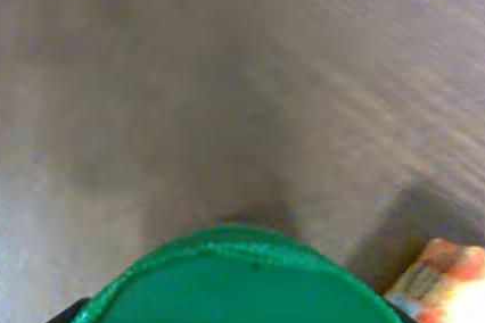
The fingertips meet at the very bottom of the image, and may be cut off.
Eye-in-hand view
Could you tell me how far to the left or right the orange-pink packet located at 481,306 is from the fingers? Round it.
0.08 m right.
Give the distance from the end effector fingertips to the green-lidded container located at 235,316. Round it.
Approximately 0.04 m.
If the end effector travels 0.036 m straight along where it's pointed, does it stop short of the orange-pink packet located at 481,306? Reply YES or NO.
NO.
